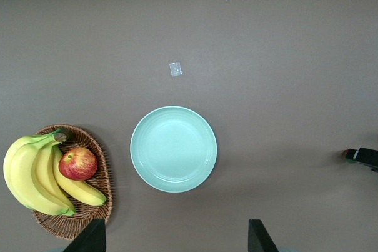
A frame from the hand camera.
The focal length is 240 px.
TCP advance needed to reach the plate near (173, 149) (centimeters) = 40.1
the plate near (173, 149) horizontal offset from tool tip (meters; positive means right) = -0.036
